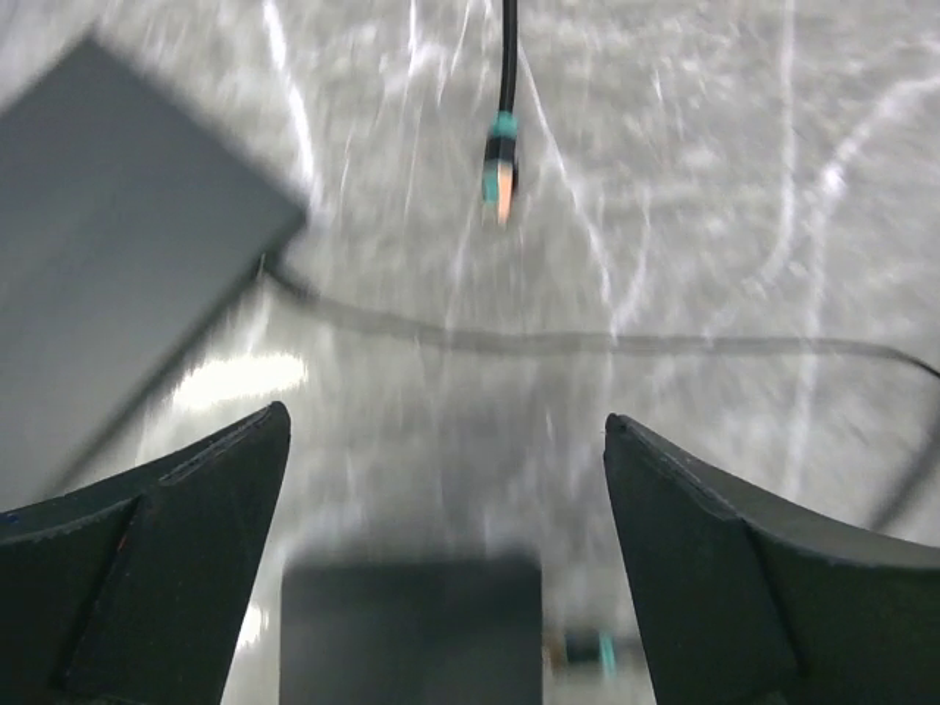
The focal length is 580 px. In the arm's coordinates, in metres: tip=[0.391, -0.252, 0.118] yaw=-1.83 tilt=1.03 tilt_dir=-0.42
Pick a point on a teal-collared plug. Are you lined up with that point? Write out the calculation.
Teal-collared plug: at (501, 169)
Spot straight below the gripper: (397, 426)
Offset right in the picture ≈ 0.039 m
Offset up in the picture ≈ 0.110 m
Picture right, in the arm's axes = (cos(yaw), sin(yaw)) = (cos(-1.83), sin(-1.83)) = (-0.256, -0.967)
Picture up, in the arm's axes = (-sin(yaw), cos(yaw)) = (0.967, -0.256)
Move = offset right × picture right + offset up × picture up = 0.039 × (-0.256, -0.967) + 0.110 × (0.967, -0.256) = (0.096, -0.066) m
Target = tip + move = (0.391, -0.252) + (0.096, -0.066) = (0.487, -0.318) m
Distance to move = √(0.096² + (-0.066)²) = 0.116 m
Lined up (within 0.02 m)? 0.116 ≥ 0.02, so no
